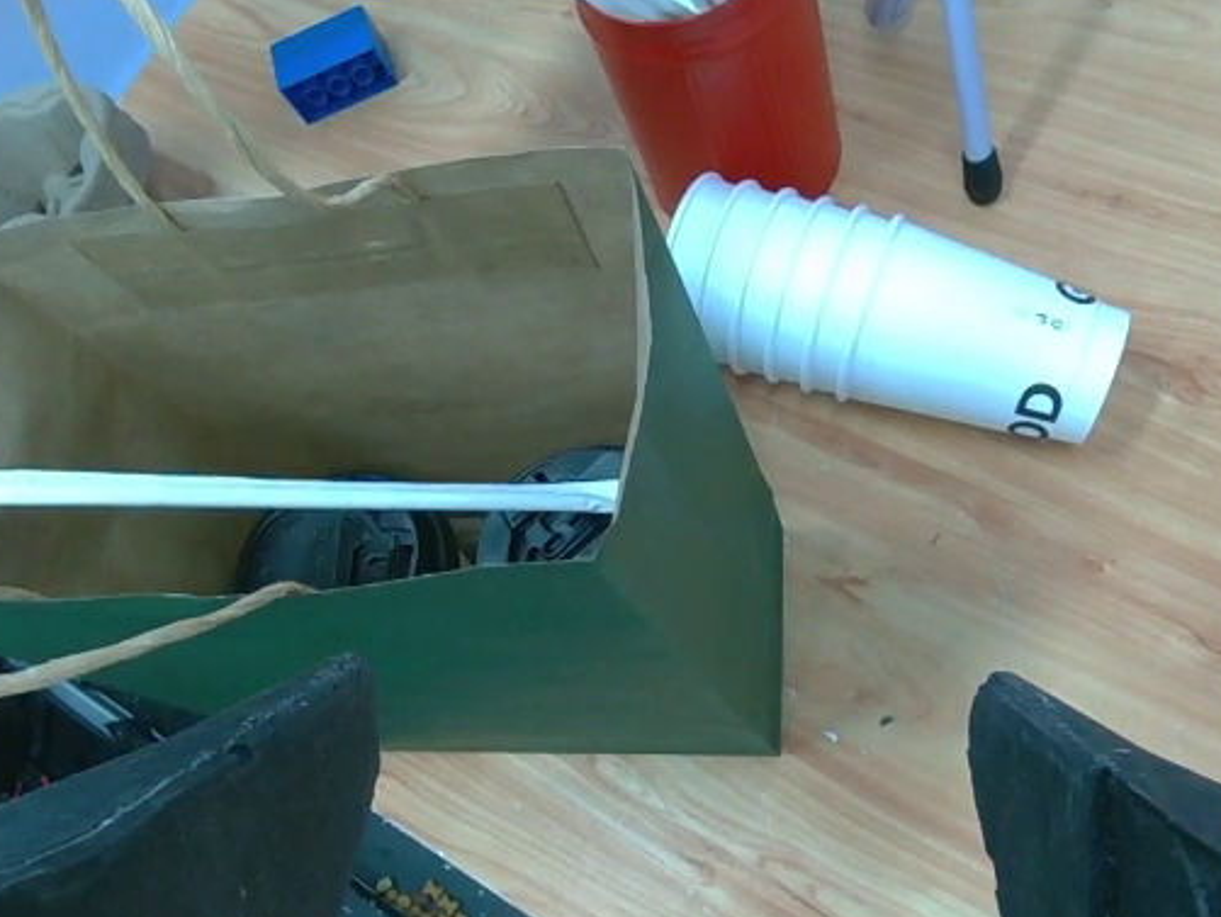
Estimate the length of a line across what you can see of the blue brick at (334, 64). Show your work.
True span ≈ 7.1 cm
Endpoints: (278, 91), (384, 42)
Apparent span = √((384 - 278)² + (91 - 42)²) = 117 px
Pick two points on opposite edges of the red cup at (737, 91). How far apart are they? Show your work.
True span ≈ 10.1 cm
Endpoints: (622, 107), (829, 80)
Apparent span = √((829 - 622)² + (107 - 80)²) = 209 px
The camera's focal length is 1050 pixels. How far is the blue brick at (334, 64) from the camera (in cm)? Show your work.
Depth = focal length · true span / apparent span = 1050 · 7.1 / 117 = 63.7 cm
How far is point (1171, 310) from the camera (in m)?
0.500
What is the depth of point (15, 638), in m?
0.291
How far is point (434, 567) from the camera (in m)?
0.397
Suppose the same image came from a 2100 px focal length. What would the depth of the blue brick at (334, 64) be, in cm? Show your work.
Depth = focal length · true span / apparent span = 2100 · 7.1 / 117 = 127.4 cm
